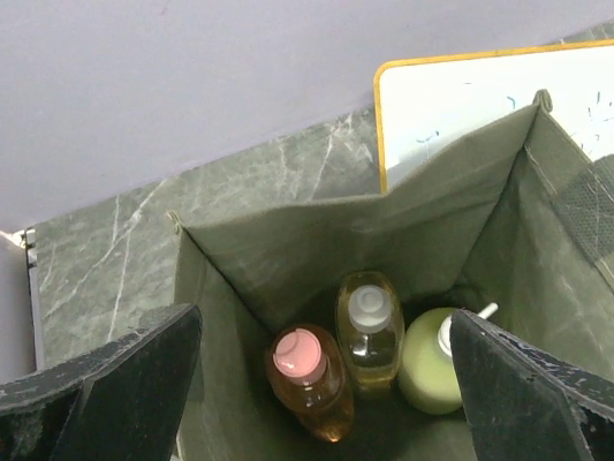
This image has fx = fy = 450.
Operator: Which way is the bag at (509, 219) from the gripper, left or right? Reply in plain English.
Robot: I'm going with right.
Operator: which way to nudge the arm for the orange bottle at (308, 377), left or right
Reply in plain English.
Robot: Left, as far as I can tell.
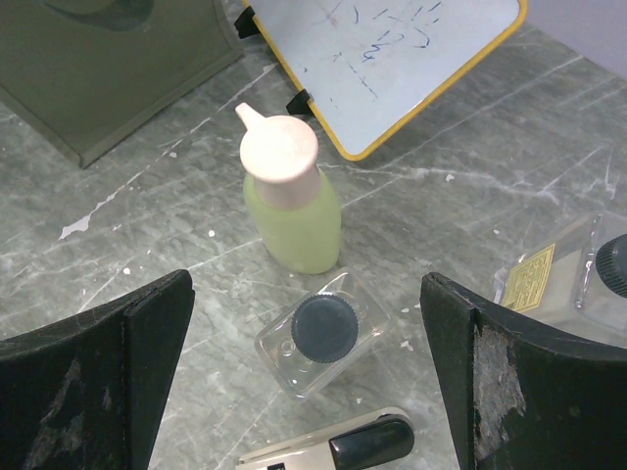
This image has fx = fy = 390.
Operator: Which way is the green bottle from the gripper, left or right? Reply in plain English.
Robot: I'm going with left.
